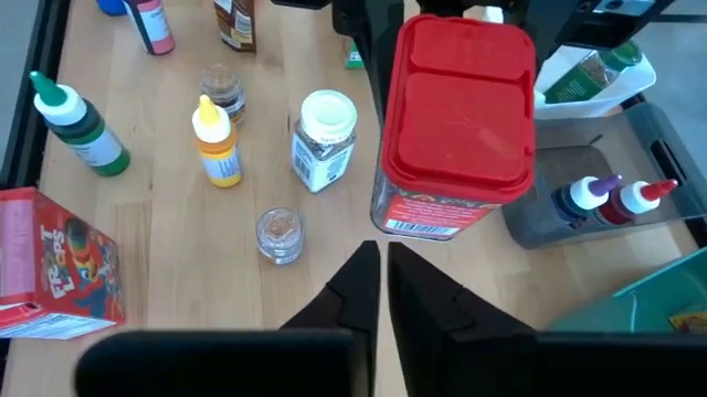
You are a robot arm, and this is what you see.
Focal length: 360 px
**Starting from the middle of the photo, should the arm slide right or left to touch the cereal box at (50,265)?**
Left

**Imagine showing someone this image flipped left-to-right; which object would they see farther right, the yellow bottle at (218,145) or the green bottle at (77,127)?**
The green bottle

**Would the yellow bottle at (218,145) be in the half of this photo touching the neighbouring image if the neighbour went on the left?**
Yes

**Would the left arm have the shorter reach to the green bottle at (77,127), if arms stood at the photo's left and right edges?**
Yes

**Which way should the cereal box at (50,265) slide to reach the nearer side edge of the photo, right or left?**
Left

